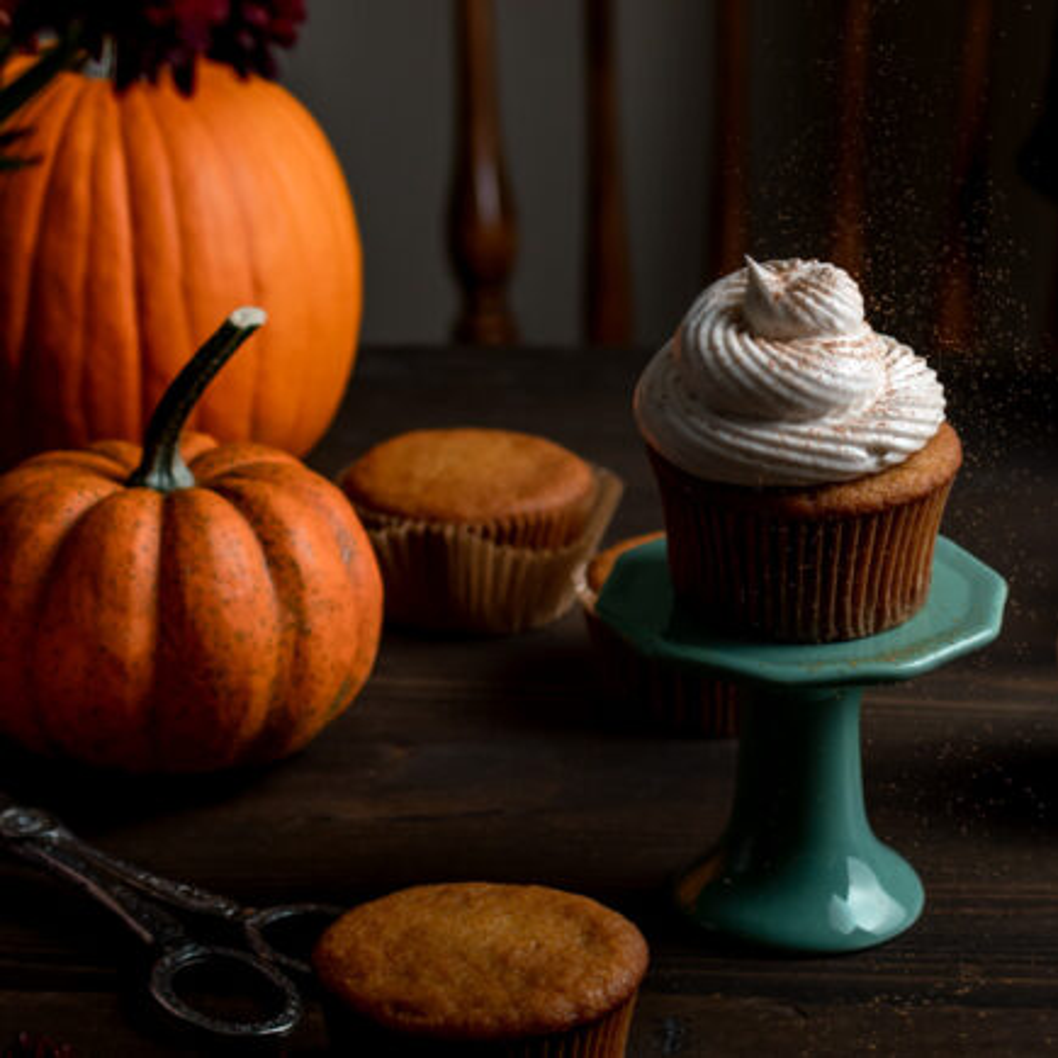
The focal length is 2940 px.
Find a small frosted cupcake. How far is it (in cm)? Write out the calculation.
Location: (796, 456)
Edge pixels: (752, 261), (835, 636)
Apparent size = sqrt((835 - 752)^2 + (636 - 261)^2) = 384 px
Physical size: about 8.2 cm
Distance from the camera = focal length * physical size / apparent size = 2940 * 8.2 / 384 = 62.8 cm
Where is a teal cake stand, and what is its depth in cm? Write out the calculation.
Location: (803, 757)
Edge pixels: (798, 947), (808, 645)
Apparent size = sqrt((808 - 798)^2 + (947 - 645)^2) = 302 px
Physical size: about 6.8 cm
Distance from the camera = focal length * physical size / apparent size = 2940 * 6.8 / 302 = 66.2 cm
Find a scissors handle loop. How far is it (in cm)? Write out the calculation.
Location: (222, 964)
Edge pixels: (149, 971), (302, 1010)
Apparent size = sqrt((302 - 149)^2 + (1010 - 971)^2) = 158 px
Physical size: about 3.4 cm
Distance from the camera = focal length * physical size / apparent size = 2940 * 3.4 / 158 = 63.3 cm
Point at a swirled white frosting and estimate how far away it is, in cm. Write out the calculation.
Location: (786, 383)
Edge pixels: (640, 378), (940, 390)
Apparent size = sqrt((940 - 640)^2 + (390 - 378)^2) = 300 px
Physical size: about 6.3 cm
Distance from the camera = focal length * physical size / apparent size = 2940 * 6.3 / 300 = 61.7 cm
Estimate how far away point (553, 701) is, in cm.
77.8
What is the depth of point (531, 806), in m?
0.721
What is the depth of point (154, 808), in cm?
71.6
